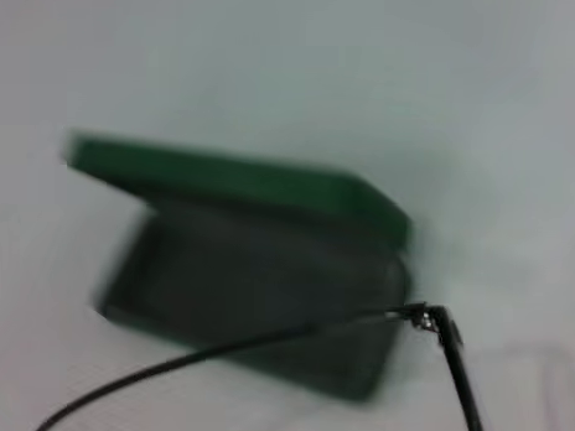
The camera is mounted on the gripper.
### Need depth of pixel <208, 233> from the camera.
38.5 centimetres

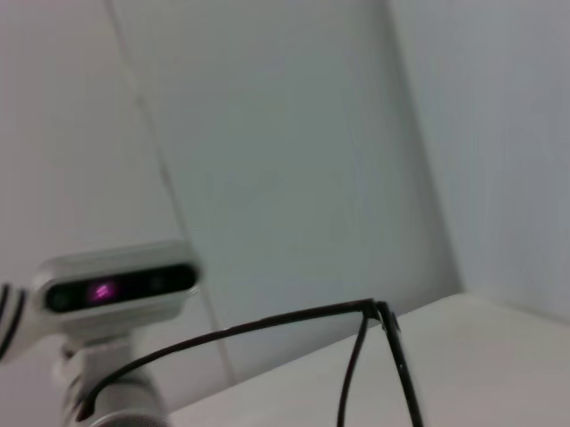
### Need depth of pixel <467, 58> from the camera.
64.6 centimetres

